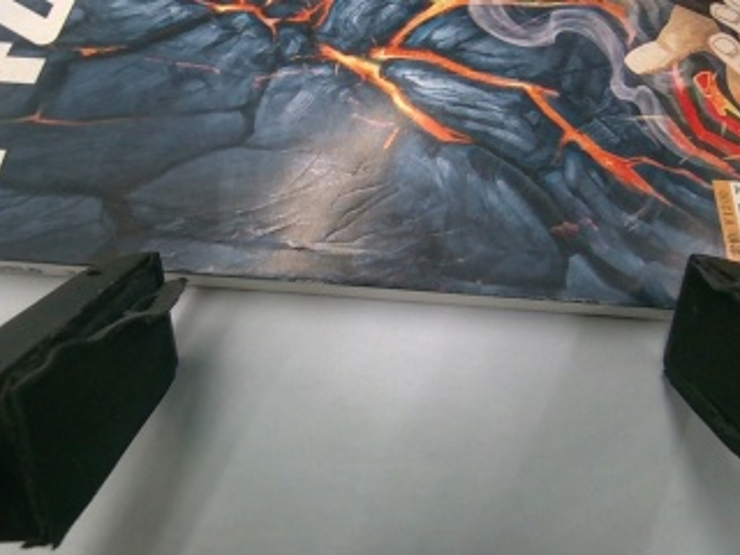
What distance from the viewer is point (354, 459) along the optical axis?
88 mm

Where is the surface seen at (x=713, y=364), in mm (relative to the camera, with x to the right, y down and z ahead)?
(52, 13, 74)

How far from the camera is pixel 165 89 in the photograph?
11.0 cm

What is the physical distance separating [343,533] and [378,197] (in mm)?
61

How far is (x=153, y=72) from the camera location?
11.2 centimetres

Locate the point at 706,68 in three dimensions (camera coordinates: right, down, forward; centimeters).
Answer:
(7.8, -4.8, 11.2)

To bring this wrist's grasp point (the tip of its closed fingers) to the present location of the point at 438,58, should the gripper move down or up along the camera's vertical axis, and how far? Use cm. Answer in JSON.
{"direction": "up", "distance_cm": 5.1}

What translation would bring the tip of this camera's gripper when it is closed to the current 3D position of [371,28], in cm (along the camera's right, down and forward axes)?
(-1.4, -6.0, 0.5)

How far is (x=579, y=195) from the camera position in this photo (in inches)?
3.96

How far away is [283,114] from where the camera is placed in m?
0.108

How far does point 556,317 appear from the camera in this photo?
0.320ft

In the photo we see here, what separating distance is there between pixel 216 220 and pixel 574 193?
72mm

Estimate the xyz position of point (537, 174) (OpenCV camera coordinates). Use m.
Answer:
(0.035, -0.021, 0.102)

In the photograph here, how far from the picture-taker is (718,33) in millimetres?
116

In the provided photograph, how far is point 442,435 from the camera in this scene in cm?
9.0

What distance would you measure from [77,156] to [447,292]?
8.0cm

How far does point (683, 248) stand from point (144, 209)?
4.17 inches

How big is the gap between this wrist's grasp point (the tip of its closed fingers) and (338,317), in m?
0.024

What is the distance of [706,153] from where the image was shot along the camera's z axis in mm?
104

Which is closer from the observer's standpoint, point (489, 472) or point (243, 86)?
point (489, 472)

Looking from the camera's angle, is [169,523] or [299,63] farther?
[299,63]

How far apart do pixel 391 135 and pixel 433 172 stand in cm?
1.2

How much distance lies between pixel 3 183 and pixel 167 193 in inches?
1.30

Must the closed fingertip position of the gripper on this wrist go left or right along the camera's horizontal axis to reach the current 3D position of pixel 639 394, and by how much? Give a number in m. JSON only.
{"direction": "right", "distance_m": 0.036}

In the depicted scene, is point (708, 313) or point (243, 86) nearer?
point (708, 313)
